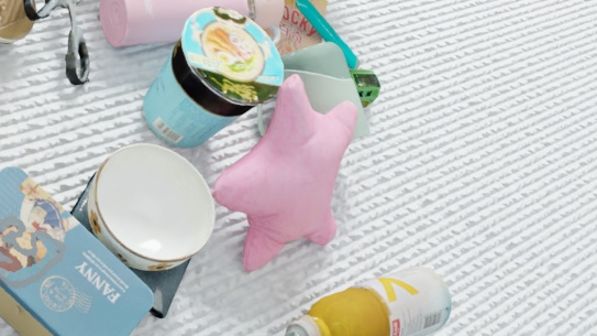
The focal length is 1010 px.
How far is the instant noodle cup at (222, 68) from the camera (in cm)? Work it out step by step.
Edges: (248, 17), (177, 147)
Actual size ≈ 14.6 cm
Size in the image = √((248 - 177)² + (147 - 17)²) = 148 px
Depth = focal length × actual size / size in the image = 1010 × 14.6 / 148 = 99.6 cm
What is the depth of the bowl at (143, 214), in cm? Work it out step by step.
Edges: (87, 204), (215, 204)
Actual size ≈ 11.2 cm
Size in the image = 215 - 87 = 128 px
Depth = focal length × actual size / size in the image = 1010 × 11.2 / 128 = 88.4 cm
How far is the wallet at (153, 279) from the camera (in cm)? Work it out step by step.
Edges: (74, 204), (176, 292)
Actual size ≈ 12.2 cm
Size in the image = √((176 - 74)² + (292 - 204)²) = 135 px
Depth = focal length × actual size / size in the image = 1010 × 12.2 / 135 = 91.3 cm
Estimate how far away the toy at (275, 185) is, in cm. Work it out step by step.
Edges: (356, 105), (244, 269)
Actual size ≈ 18.9 cm
Size in the image = √((356 - 244)² + (269 - 105)²) = 199 px
Depth = focal length × actual size / size in the image = 1010 × 18.9 / 199 = 95.9 cm
